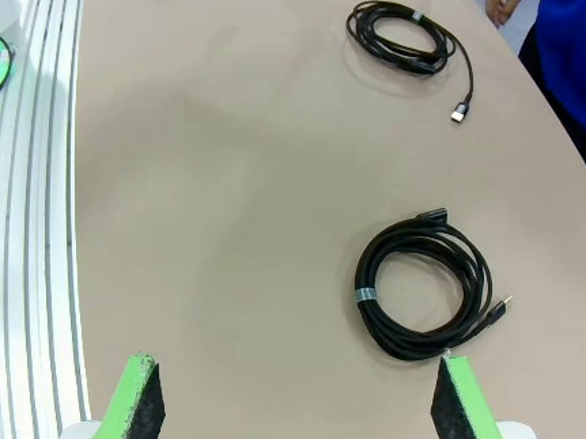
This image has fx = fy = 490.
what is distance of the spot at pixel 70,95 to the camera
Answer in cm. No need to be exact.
71 cm

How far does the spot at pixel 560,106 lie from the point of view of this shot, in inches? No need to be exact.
29 in

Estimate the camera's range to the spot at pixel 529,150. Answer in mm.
548 mm

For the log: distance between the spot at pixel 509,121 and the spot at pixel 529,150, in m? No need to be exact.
0.05 m

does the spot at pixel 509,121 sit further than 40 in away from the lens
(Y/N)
N

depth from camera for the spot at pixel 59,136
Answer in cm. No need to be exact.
67 cm

